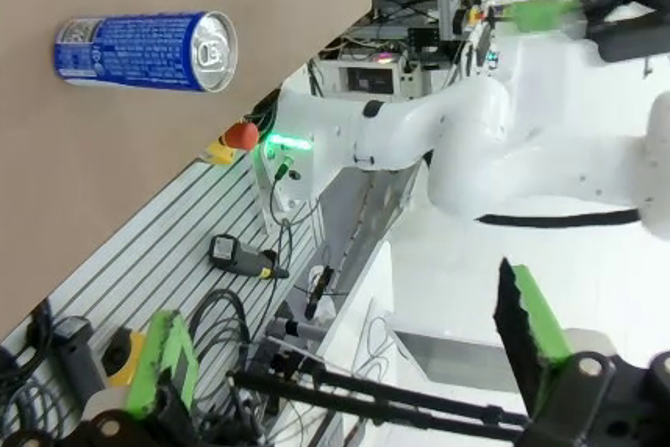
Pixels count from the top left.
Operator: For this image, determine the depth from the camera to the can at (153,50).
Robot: It's 0.342 m away.
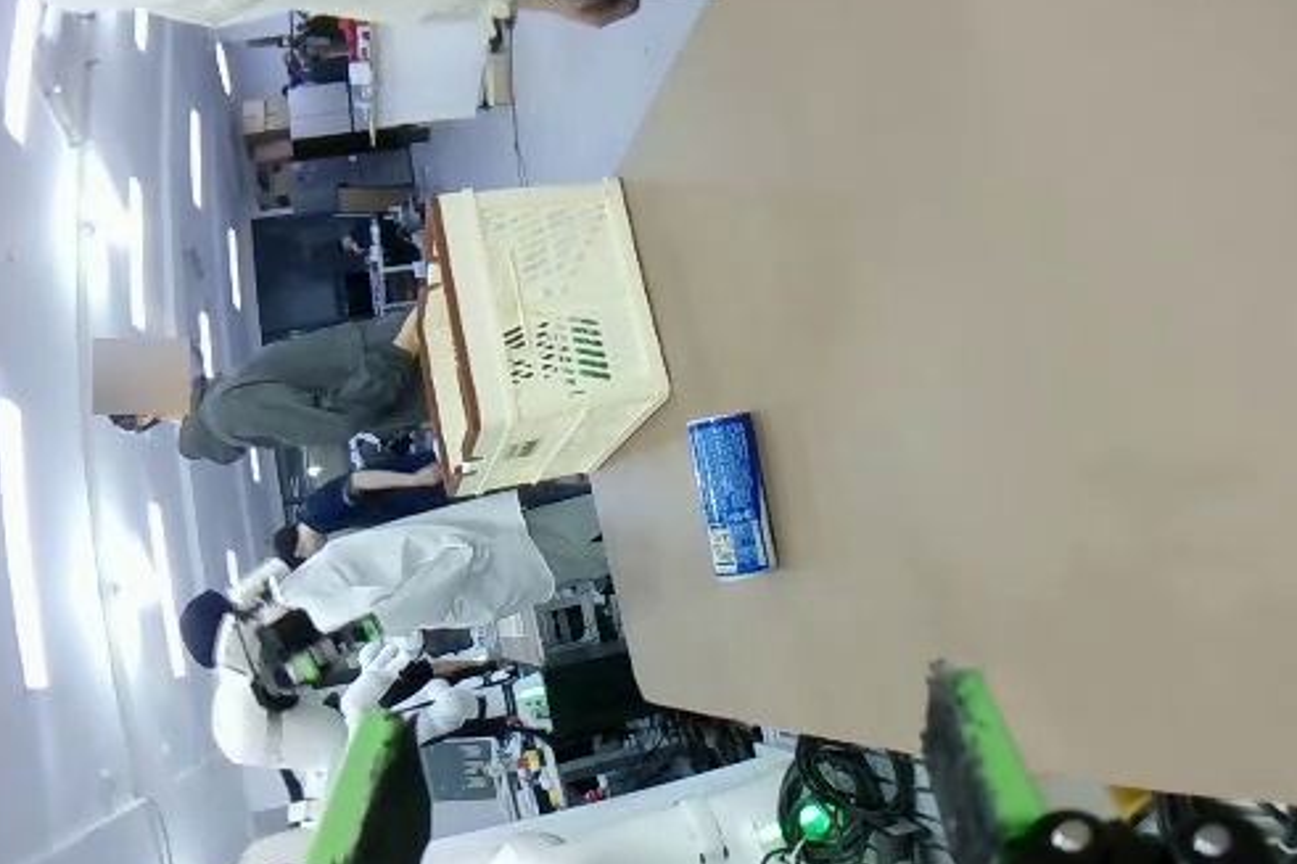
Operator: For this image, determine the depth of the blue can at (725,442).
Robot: It's 0.771 m away.
